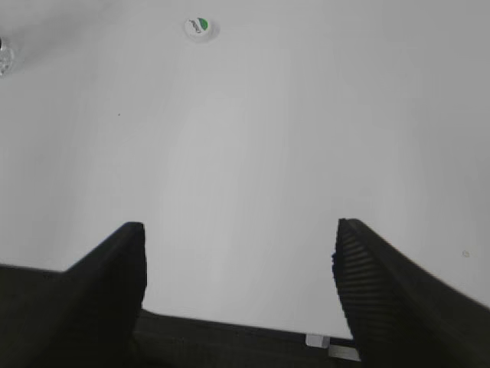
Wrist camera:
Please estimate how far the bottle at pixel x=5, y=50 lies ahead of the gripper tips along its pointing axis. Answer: Still 0.331 metres.
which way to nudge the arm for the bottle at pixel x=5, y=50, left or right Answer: Left, I think.
